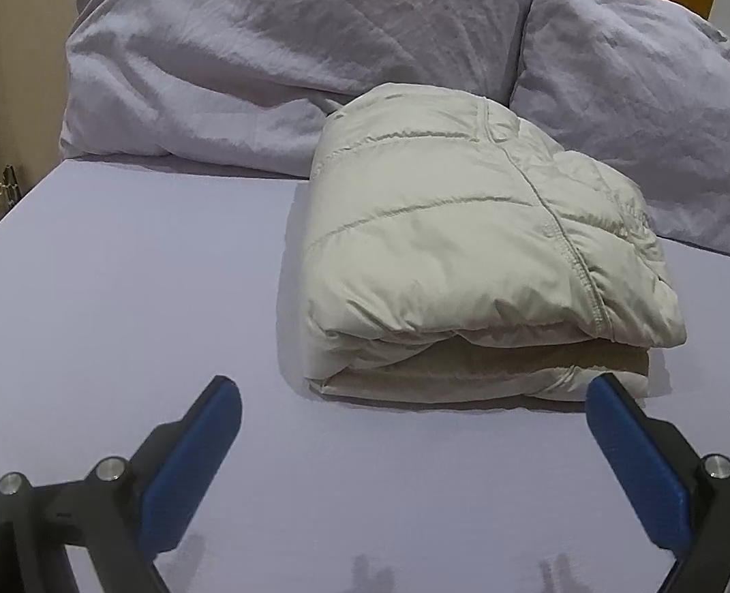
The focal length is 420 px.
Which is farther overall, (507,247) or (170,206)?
(170,206)

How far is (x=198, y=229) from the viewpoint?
37.4cm

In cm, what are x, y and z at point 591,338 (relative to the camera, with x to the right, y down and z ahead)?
(15.5, 3.2, 25.8)

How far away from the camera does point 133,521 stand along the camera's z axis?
0.205 ft

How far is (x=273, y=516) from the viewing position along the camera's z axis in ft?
0.67

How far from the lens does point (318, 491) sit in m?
0.22

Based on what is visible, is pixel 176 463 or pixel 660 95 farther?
pixel 660 95

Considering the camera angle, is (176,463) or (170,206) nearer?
(176,463)

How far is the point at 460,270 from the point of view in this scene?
219 millimetres

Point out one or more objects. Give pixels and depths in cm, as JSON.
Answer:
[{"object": "bed", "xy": [96, 297], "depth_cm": 29.6}, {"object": "quilted puffer jacket", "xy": [470, 242], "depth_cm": 22.8}]

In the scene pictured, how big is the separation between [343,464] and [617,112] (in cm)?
46.3

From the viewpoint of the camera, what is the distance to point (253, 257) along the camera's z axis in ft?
1.15

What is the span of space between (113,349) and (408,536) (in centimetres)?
23.3

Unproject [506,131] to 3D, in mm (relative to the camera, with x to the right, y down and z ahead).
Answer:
(117, -138, 317)

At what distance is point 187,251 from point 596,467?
366 millimetres

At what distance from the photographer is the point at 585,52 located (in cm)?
37.0

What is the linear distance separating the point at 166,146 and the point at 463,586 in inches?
19.73

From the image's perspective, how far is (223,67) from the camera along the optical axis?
0.39m
